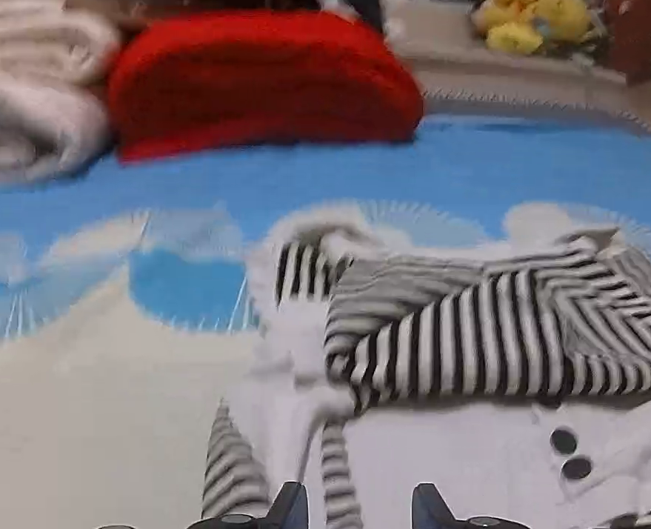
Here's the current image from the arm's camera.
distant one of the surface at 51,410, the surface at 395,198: the surface at 395,198
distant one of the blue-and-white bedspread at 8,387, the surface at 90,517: the blue-and-white bedspread at 8,387
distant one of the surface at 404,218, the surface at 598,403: the surface at 404,218
